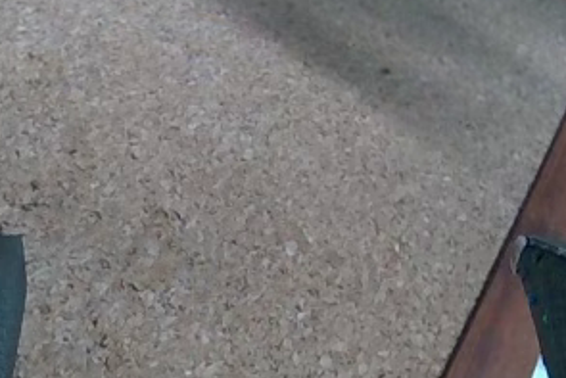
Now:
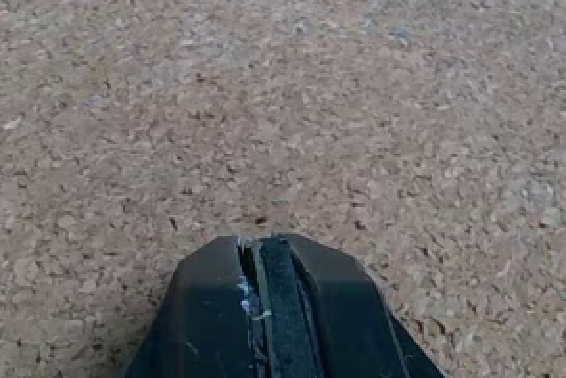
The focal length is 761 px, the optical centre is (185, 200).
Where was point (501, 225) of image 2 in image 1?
[219, 158]
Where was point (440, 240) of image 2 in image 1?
[181, 166]
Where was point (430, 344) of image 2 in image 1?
[171, 225]
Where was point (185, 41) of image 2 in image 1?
[19, 27]
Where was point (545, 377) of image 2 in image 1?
[233, 242]
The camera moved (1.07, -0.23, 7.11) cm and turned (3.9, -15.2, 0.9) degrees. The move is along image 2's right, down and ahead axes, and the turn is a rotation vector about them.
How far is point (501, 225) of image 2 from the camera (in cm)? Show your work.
In image 1: (219, 158)
Lens distortion: small
With the camera's turn undone = (219, 158) rotated by (-3.9, 15.2, -0.9) degrees = (428, 207)
Shift in x = 428 - 501 = -73 px
Pixels from centre = 428 - 185 = 243 px
Depth = (focal length * move right - pixels from centre * move ahead) / shift = (761 * 1.07 - 243 * 7.11) / (-73) = (814.27 - 1727.73) / (-73) = -913.46 / (-73) = 12.5 cm
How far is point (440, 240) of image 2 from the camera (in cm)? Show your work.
In image 1: (181, 166)
Lens distortion: small
With the camera's turn undone = (181, 166) rotated by (-3.9, 15.2, -0.9) degrees = (387, 216)
Shift in x = 387 - 440 = -53 px
Pixels from centre = 387 - 185 = 202 px
Depth = (focal length * move right - pixels from centre * move ahead) / shift = (761 * 1.07 - 202 * 7.11) / (-53) = (814.27 - 1436.22) / (-53) = -621.95 / (-53) = 11.7 cm
